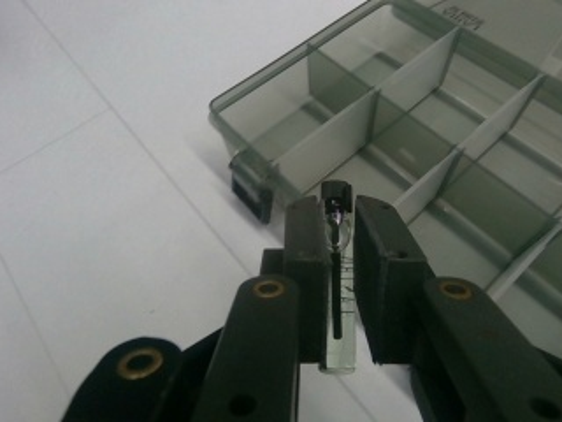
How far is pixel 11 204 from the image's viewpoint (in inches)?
8.63

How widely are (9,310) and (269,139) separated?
0.510ft

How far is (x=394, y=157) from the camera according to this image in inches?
7.91

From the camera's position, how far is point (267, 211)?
0.184 metres

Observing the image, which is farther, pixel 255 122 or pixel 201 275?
pixel 255 122

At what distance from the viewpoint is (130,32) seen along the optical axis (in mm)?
280

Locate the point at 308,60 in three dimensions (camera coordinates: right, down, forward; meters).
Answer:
(0.015, -0.081, 0.205)

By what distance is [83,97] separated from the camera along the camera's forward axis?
253 millimetres

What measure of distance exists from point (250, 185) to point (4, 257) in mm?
136

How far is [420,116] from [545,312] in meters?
0.119

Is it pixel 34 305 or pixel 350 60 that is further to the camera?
pixel 350 60

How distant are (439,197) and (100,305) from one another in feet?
0.571

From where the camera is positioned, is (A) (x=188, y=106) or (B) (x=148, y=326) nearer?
(B) (x=148, y=326)

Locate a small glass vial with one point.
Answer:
[338, 347]

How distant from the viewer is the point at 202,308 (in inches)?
7.09

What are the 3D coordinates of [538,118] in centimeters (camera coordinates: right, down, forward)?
(14.6, -5.2, 20.8)

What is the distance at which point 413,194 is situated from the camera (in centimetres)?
15.3

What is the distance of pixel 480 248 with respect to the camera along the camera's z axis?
177mm
